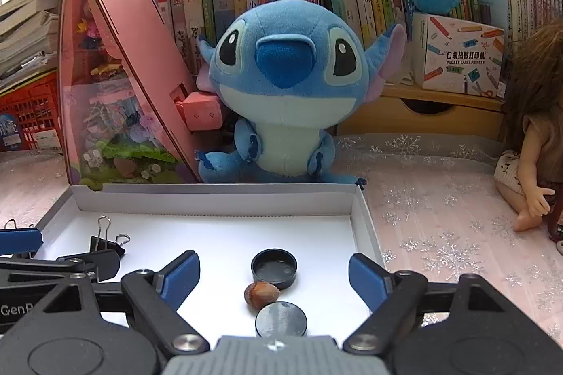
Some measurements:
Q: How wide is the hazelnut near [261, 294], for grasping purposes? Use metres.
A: Approximately 0.022 metres.
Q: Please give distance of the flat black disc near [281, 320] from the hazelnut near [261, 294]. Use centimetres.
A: It's about 2.3 centimetres.
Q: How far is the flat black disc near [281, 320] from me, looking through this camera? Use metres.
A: 0.179 metres, roughly.
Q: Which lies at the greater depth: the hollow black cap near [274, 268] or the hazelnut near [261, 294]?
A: The hollow black cap, I'd say.
